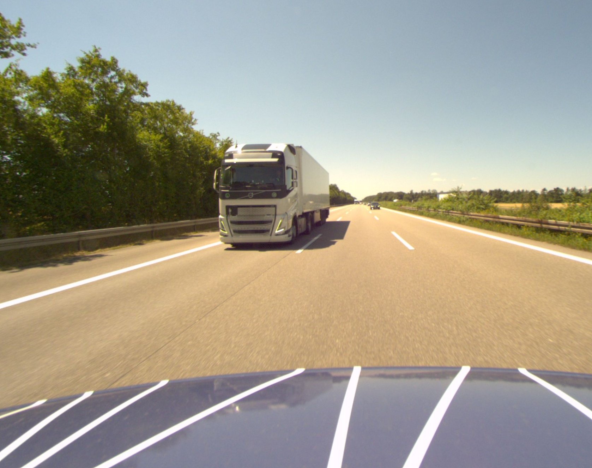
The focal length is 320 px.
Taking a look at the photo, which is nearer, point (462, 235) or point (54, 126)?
point (462, 235)

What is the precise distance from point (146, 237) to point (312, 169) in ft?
32.8

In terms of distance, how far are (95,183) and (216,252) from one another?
29.8 feet

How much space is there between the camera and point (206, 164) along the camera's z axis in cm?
2802

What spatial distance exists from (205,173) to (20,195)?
15.9 metres

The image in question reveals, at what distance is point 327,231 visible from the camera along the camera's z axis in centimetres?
1845

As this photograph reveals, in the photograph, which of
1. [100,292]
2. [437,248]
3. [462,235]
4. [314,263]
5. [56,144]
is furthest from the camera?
[56,144]

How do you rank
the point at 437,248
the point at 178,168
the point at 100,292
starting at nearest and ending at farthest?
the point at 100,292 < the point at 437,248 < the point at 178,168

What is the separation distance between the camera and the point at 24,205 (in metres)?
14.1

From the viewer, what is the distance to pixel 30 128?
47.9ft

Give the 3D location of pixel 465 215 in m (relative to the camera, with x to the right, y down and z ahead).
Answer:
(10.83, -1.11, 18.70)

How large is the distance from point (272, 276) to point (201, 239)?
1029cm

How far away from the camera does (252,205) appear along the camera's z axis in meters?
11.4

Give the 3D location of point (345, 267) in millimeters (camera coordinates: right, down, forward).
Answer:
(1344, 849, 8191)

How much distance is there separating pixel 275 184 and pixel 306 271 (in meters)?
5.20

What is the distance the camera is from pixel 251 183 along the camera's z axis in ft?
44.2

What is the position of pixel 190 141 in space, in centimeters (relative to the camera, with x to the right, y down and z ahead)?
(-729, -677, 2476)

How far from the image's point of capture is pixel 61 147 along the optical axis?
1555 centimetres

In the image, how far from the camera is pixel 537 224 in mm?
10404

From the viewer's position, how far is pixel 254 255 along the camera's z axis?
11070 mm

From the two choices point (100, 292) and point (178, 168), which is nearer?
point (100, 292)

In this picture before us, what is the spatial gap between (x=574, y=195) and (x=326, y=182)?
52.1ft
